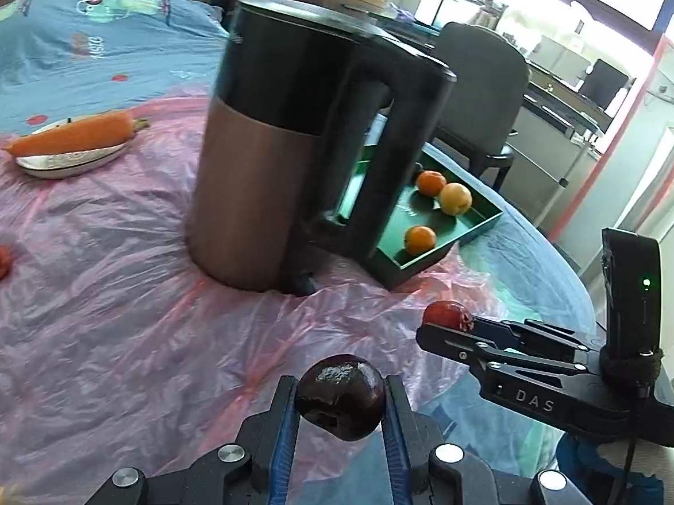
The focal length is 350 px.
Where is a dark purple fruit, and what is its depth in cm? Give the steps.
Position in the image: (342, 391)
Edges: (324, 429), (362, 359)
Size in pixels = √((362 - 324)² + (429 - 359)²) = 80 px
Real size ≈ 2.6 cm
Distance = focal length · real size / size in pixels = 350 · 2.6 / 80 = 11.4 cm
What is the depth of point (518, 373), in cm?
16.3
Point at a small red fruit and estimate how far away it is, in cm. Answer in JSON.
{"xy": [448, 314], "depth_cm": 22.9}
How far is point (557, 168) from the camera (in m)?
1.459
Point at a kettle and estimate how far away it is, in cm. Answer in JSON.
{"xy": [304, 81], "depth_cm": 18.8}
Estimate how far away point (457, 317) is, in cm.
22.8
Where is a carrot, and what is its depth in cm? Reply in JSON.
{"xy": [106, 129], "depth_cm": 35.6}
